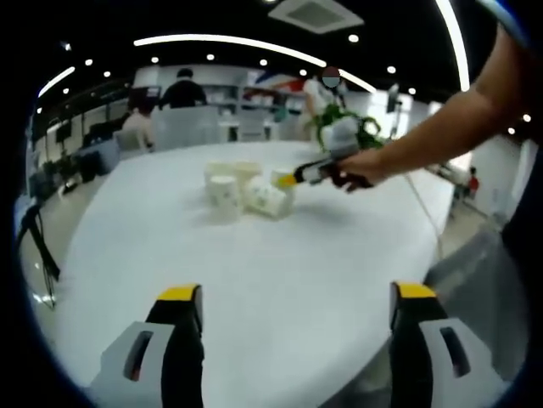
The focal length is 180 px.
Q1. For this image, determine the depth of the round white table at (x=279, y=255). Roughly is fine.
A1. Maybe 29cm.

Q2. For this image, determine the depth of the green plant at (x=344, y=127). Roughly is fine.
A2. Maybe 30cm.

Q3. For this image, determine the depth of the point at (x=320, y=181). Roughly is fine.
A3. Maybe 36cm.

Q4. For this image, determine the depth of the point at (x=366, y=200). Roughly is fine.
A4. Maybe 53cm.

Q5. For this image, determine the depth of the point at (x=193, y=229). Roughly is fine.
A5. Maybe 31cm.

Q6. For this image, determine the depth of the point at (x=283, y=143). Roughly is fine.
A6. Maybe 128cm.

